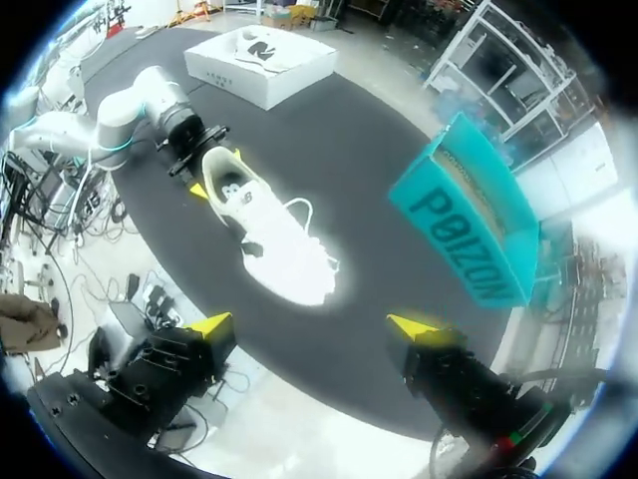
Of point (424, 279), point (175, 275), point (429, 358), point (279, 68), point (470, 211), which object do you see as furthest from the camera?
point (279, 68)

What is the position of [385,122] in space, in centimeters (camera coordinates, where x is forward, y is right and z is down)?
(48.3, 19.9, -32.6)

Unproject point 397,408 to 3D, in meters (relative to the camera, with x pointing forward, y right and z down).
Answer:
(0.320, 0.183, 0.359)

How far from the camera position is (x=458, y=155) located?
0.454 m

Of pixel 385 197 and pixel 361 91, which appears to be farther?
pixel 361 91

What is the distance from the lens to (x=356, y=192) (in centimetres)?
41.1

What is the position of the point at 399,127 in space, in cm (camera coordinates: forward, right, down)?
(48.8, 24.2, -31.9)

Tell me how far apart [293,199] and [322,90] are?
0.361 m

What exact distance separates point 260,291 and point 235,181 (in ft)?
0.629

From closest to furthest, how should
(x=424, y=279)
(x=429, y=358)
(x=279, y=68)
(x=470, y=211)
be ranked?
(x=429, y=358), (x=470, y=211), (x=424, y=279), (x=279, y=68)

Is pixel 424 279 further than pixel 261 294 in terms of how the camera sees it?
Yes

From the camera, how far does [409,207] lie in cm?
39.1

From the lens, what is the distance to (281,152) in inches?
16.00

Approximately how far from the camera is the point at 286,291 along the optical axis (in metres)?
0.295

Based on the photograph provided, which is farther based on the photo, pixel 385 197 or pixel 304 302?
pixel 385 197

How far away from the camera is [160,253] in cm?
32.2

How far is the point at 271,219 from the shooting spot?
0.271 m

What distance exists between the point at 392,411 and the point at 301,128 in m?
0.661

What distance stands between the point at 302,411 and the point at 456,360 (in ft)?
4.172

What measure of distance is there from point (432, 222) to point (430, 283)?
0.132 m

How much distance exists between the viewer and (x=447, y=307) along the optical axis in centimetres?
38.7

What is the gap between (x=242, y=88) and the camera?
398mm

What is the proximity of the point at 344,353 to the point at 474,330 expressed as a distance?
1.190 ft
